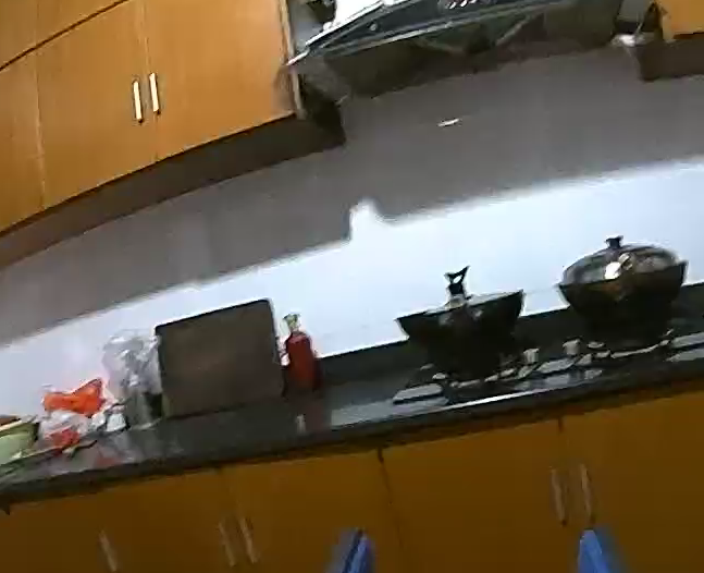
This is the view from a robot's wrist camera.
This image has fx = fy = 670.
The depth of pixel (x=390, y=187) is 194.1 centimeters.
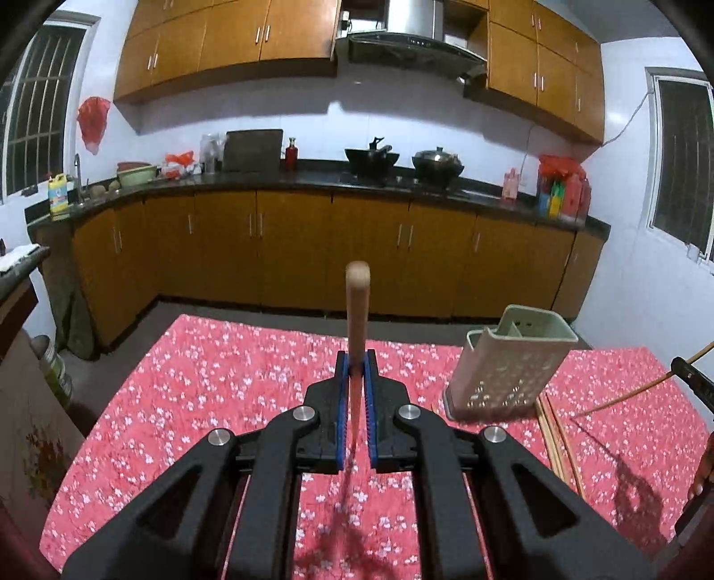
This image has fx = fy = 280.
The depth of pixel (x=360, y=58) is 129.1 centimeters.
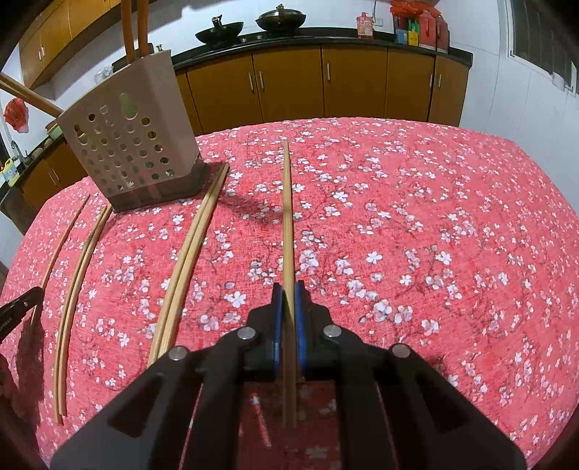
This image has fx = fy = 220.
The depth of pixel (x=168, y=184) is 19.4 centimeters.
